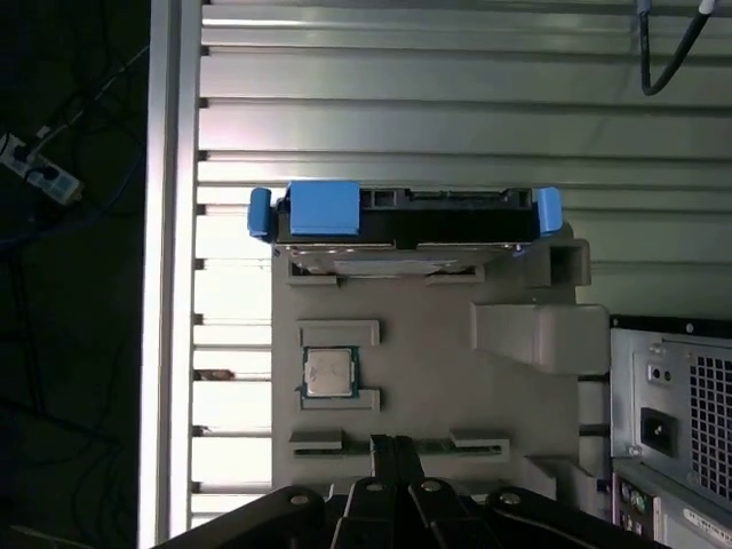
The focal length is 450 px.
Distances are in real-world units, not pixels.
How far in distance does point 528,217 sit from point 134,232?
116.2cm

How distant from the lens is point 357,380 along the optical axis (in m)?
0.312

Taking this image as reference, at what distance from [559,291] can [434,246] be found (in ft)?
0.612

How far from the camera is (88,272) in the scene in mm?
1119

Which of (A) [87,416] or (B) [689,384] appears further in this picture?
(A) [87,416]

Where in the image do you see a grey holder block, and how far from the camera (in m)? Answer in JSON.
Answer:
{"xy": [458, 379], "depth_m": 0.320}

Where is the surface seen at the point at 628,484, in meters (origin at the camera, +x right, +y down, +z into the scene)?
(0.174, 0.135, 0.297)

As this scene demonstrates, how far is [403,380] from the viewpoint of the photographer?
0.318 m

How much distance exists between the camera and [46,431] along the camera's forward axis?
3.613ft

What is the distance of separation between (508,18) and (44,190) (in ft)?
3.933

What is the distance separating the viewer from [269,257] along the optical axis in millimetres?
327

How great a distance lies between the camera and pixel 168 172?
0.328 m

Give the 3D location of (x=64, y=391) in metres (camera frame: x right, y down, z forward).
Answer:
(-0.743, 0.274, 1.103)

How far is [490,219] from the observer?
176 millimetres

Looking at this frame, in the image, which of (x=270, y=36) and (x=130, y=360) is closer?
(x=270, y=36)

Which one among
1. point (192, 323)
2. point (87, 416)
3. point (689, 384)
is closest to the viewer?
point (689, 384)

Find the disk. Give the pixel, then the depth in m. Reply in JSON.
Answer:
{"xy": [400, 219], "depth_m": 0.175}

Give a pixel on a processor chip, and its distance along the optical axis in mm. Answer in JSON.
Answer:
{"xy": [328, 373], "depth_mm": 309}

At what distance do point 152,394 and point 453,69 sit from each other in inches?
12.74

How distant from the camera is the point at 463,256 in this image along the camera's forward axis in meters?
0.204
